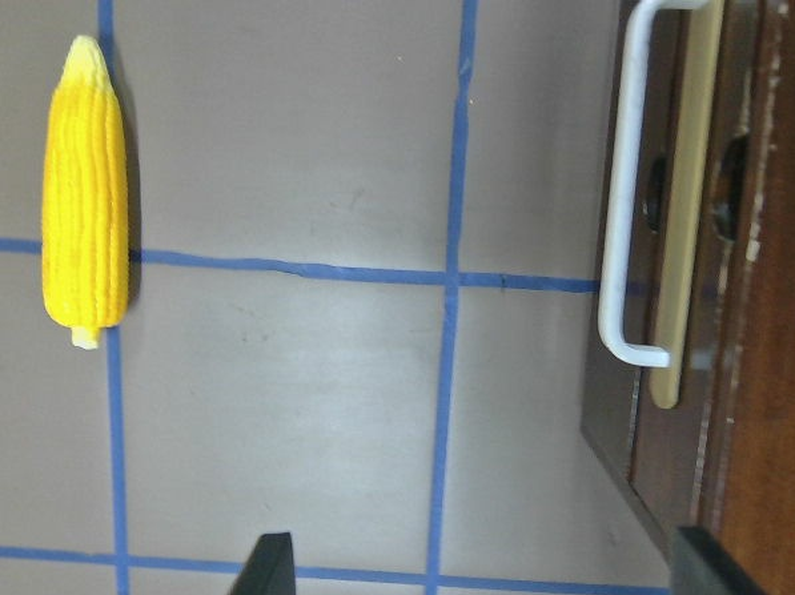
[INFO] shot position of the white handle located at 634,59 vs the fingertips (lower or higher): higher
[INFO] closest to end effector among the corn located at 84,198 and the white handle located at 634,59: white handle
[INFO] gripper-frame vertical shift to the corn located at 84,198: 10.9 cm up
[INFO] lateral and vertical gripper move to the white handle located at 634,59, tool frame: 7.5 cm right, then 15.8 cm up
